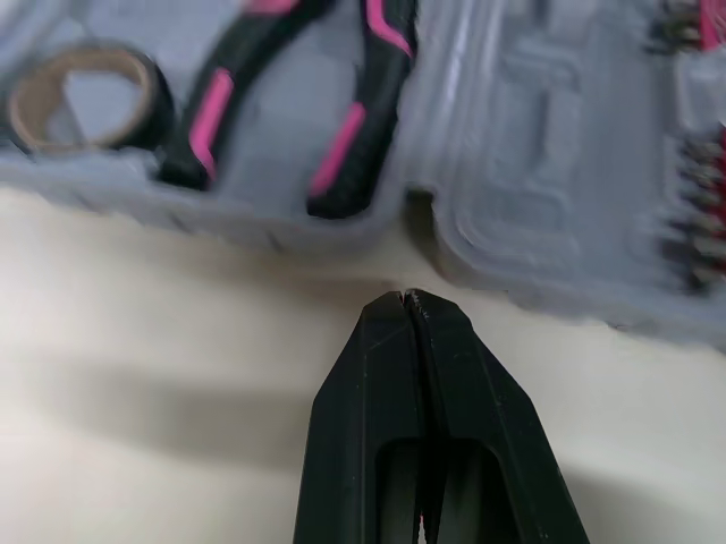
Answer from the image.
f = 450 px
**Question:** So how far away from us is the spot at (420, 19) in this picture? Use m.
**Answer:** Approx. 0.133 m.

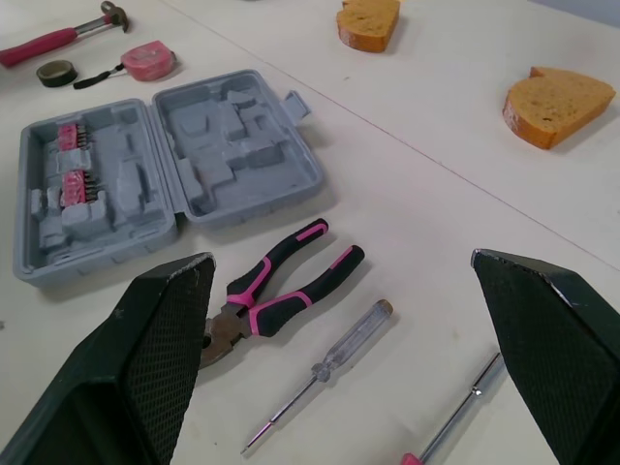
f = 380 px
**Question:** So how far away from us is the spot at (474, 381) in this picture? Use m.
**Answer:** Approx. 0.233 m.

